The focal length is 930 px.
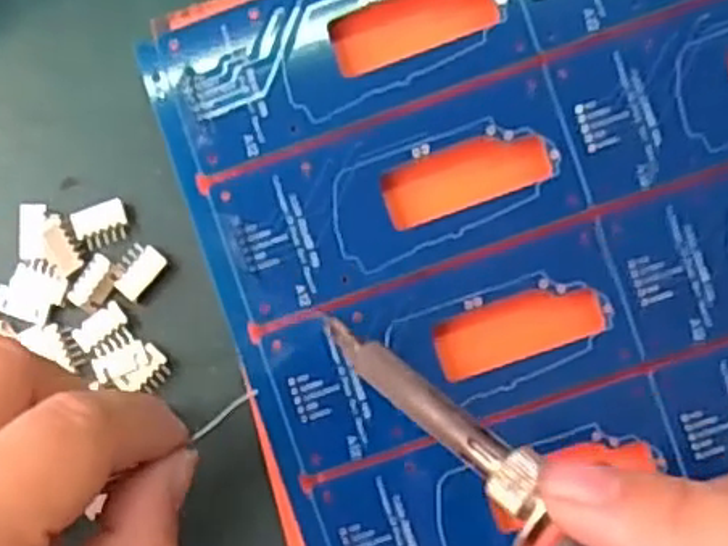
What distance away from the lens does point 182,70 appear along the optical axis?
0.243 m

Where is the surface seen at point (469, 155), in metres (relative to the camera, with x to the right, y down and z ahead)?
(0.025, -0.029, 0.255)

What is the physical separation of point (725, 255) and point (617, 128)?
0.041 metres

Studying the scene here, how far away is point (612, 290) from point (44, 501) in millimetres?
151

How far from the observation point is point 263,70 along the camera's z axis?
24.5 centimetres

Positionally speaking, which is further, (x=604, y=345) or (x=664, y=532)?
(x=604, y=345)

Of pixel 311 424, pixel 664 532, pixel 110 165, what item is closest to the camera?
pixel 664 532

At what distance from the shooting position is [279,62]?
0.246 metres

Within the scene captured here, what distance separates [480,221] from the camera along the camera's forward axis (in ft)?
0.812

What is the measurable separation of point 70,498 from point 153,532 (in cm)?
3.1

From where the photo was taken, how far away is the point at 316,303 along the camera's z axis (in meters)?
0.241

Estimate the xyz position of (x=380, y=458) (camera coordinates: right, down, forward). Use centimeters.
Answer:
(0.4, 4.7, 23.8)

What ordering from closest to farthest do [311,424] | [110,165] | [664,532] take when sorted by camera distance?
[664,532], [311,424], [110,165]

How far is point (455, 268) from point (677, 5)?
0.271ft

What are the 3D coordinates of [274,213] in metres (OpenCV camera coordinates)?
(-0.024, -0.015, 0.242)

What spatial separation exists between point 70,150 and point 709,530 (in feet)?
0.625

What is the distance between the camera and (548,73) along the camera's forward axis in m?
0.254

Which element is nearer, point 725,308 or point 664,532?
point 664,532

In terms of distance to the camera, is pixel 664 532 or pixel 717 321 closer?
pixel 664 532

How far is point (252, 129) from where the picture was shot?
0.798 ft

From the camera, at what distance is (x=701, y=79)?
25.8 centimetres

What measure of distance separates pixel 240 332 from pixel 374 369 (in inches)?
1.82

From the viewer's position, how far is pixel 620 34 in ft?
0.845
